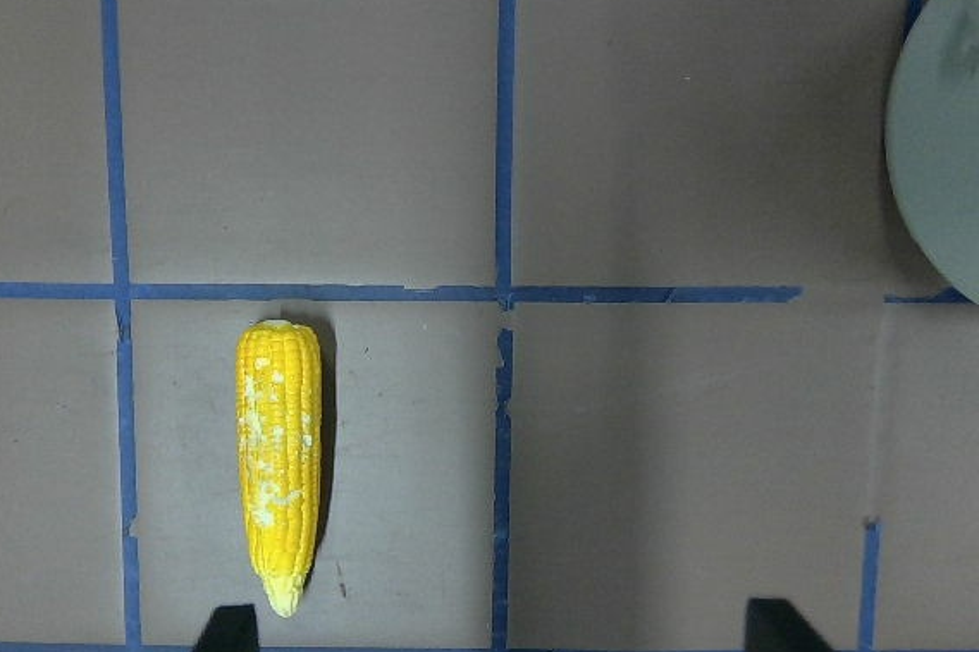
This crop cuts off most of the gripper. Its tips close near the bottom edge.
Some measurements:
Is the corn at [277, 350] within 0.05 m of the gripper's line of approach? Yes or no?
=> no
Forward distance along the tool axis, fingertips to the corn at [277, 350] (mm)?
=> about 304 mm
